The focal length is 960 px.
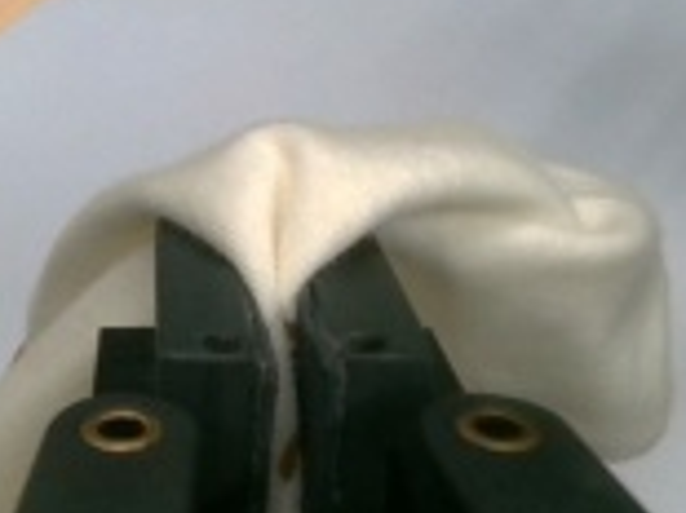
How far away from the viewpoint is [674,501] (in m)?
0.47

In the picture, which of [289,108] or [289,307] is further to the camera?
[289,108]

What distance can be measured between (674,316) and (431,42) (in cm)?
20.5

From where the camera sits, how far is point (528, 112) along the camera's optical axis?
1.874ft

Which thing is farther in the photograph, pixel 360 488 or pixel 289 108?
pixel 289 108

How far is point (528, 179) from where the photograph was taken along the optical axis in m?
0.13

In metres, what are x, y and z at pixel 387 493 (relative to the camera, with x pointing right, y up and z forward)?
(0.003, -0.020, 0.083)

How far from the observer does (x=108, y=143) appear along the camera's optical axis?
0.52 meters

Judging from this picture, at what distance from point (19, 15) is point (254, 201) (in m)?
0.54

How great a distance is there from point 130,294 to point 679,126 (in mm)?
526

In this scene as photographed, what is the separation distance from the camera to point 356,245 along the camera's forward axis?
10.5cm

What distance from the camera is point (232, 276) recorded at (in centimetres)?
9.3

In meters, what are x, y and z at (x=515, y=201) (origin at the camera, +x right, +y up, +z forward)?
(0.022, 0.007, 0.131)

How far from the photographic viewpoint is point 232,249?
95 millimetres

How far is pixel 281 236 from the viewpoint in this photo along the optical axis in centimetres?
9.8

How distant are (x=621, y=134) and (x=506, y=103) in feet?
0.21

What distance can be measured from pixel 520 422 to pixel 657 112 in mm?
541

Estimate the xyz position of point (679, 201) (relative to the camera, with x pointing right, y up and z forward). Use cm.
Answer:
(17.5, 3.1, 55.5)

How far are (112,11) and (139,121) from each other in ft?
0.28

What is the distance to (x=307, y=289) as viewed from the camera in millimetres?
94
